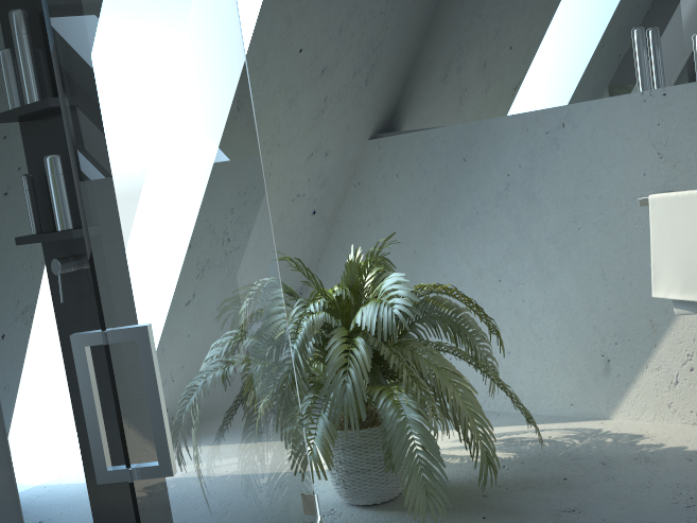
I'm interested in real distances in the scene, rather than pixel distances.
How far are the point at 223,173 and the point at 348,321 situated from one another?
1679mm

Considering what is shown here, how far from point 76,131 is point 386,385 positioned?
7.05 ft

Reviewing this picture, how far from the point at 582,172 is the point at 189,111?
256 cm

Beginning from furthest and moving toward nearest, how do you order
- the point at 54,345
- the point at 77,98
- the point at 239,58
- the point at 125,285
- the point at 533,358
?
the point at 533,358, the point at 54,345, the point at 239,58, the point at 125,285, the point at 77,98

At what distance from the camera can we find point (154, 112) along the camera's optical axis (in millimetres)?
1141

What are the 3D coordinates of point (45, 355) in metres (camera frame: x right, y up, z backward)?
(-0.82, -0.25, -2.50)

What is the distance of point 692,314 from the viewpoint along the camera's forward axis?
3.27 meters

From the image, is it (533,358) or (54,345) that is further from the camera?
(533,358)

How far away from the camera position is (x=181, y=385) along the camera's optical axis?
3.59 ft

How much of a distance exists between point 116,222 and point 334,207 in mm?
3424

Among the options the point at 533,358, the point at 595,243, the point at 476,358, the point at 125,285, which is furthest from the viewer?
the point at 533,358

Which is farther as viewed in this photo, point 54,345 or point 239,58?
point 54,345

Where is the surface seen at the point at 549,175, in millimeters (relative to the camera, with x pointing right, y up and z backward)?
(775, 332, -3708)

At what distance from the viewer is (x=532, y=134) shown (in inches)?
147

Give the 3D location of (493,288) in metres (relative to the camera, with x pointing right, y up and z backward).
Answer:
(0.60, -0.11, -3.95)

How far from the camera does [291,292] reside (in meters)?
3.10

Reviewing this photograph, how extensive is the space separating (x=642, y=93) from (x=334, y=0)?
1.16 m

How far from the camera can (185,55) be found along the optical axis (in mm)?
1339

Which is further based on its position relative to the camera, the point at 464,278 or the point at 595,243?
the point at 464,278

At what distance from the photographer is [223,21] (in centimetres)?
165

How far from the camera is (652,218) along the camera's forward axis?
10.7 feet

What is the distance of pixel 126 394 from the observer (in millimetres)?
906

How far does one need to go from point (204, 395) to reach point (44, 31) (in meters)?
1.29
